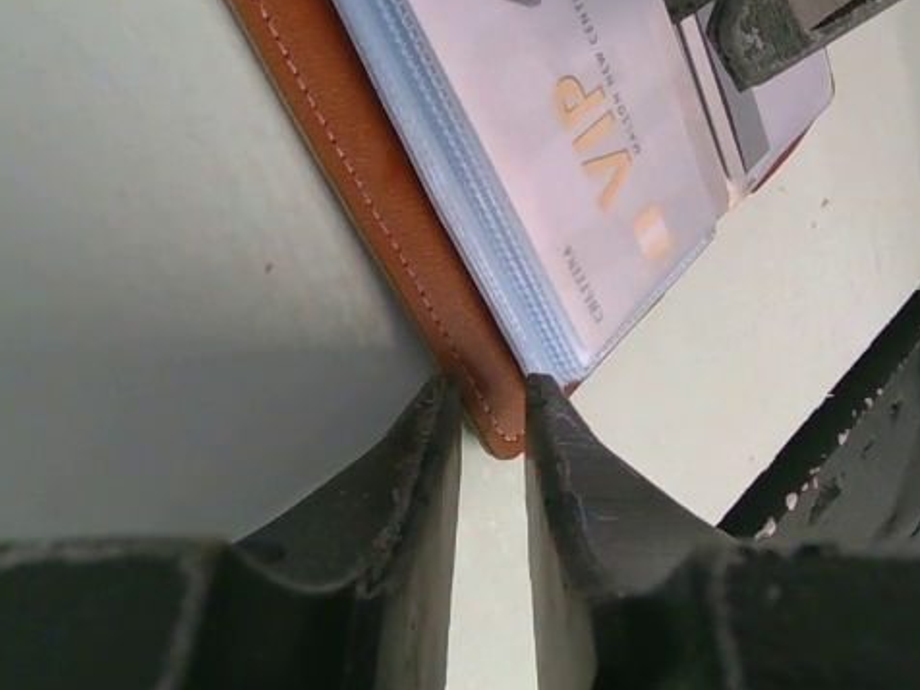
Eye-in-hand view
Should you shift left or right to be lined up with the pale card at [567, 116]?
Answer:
Right, as far as I can tell.
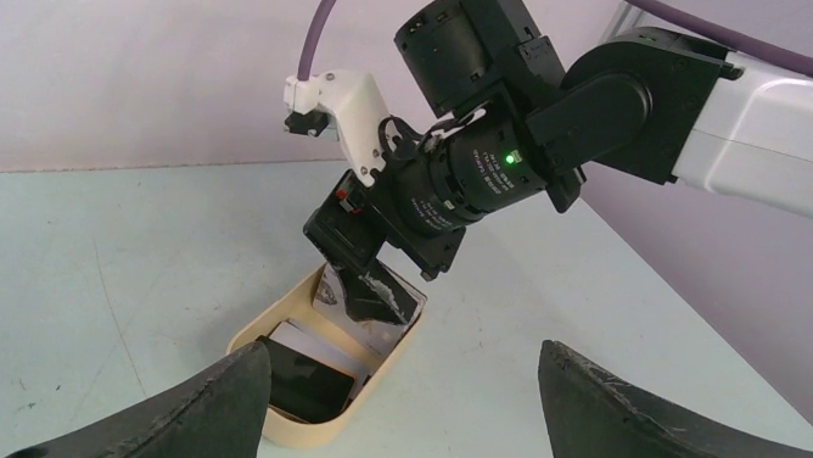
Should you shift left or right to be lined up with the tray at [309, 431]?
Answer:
Left, as far as I can tell.
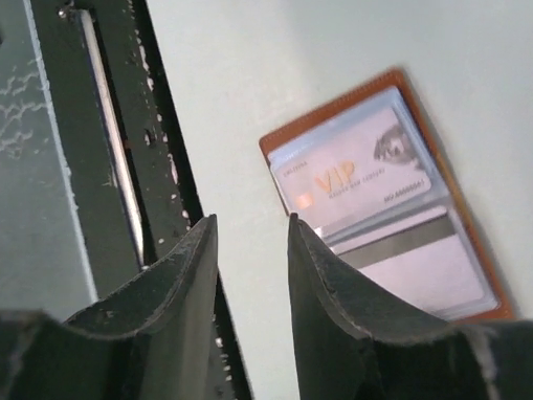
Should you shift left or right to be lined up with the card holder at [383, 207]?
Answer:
Right, as far as I can tell.
